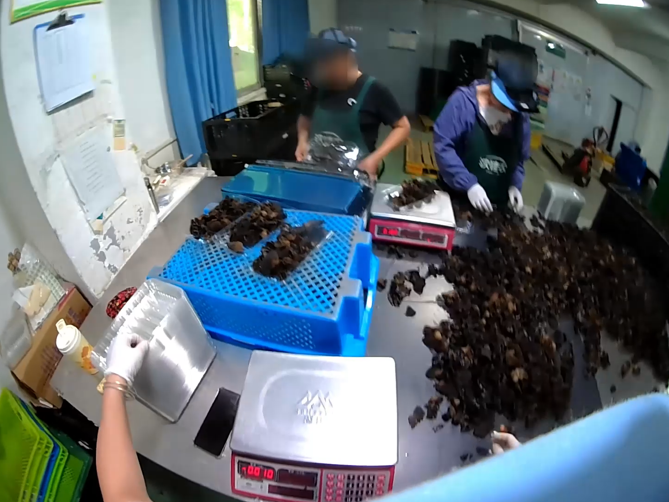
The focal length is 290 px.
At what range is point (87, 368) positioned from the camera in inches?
20.22

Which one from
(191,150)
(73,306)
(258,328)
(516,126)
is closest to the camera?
(258,328)

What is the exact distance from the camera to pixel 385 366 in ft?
1.70

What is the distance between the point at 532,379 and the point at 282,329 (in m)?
0.60

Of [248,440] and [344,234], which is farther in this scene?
[344,234]

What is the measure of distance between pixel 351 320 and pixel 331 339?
2.49 inches

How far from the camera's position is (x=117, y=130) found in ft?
2.52

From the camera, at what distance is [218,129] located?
1.47 meters

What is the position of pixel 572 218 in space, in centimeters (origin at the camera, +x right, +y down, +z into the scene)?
(119.5, -16.8, 104.4)

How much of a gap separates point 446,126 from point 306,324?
38.72 inches

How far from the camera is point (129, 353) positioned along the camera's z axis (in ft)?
1.11

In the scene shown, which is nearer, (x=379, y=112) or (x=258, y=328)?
(x=258, y=328)

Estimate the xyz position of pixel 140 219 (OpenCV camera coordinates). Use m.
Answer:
(-0.799, -0.136, 0.976)

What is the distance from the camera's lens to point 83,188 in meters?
0.66

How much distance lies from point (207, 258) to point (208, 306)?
12.7 centimetres

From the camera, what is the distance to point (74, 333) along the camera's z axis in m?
0.48

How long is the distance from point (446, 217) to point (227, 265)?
71.9cm

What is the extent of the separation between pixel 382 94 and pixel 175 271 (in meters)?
1.07

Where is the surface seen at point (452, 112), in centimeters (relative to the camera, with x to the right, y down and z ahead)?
(49.5, -57.3, 100.8)

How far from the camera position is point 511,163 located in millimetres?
1083

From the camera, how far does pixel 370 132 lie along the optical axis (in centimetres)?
119.9

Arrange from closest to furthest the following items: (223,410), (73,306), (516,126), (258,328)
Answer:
1. (223,410)
2. (258,328)
3. (73,306)
4. (516,126)
